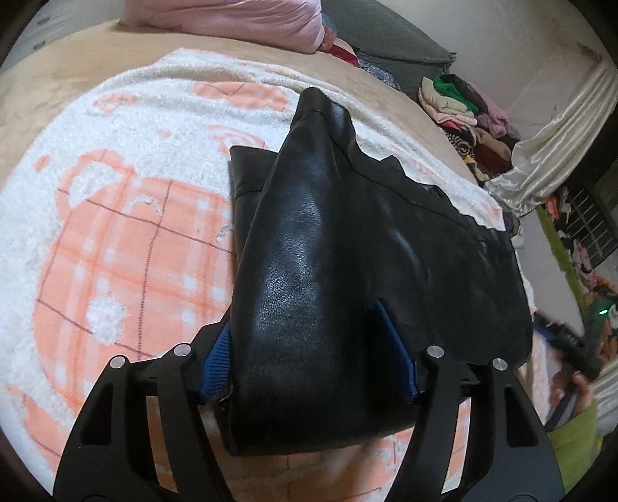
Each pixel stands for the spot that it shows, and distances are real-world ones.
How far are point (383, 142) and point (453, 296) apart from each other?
31.5cm

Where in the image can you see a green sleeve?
(571,443)

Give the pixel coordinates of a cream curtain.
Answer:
(559, 135)

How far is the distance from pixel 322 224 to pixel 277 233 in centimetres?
2.2

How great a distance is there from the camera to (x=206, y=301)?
0.406 ft

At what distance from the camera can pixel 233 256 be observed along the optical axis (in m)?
0.148

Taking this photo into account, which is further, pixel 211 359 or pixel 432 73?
pixel 432 73

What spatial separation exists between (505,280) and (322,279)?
12.58 inches

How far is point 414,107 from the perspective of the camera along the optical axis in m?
1.160

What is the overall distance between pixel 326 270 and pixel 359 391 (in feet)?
0.186

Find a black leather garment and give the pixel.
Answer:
[347,231]

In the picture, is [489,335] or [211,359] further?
[489,335]

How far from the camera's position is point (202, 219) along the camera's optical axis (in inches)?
5.92

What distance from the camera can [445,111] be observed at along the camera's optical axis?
1.200m

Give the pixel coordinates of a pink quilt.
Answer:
[231,19]

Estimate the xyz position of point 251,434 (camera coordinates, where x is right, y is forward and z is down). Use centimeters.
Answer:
(-2.1, 6.5, 6.9)

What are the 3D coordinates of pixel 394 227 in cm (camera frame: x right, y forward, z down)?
(6.7, 17.6, -1.5)

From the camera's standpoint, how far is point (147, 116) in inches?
6.84

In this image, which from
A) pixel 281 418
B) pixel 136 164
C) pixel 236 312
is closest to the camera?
pixel 281 418

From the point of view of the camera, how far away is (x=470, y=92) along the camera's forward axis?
3.657 feet

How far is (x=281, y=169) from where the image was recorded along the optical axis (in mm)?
126

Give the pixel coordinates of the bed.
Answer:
[39, 96]
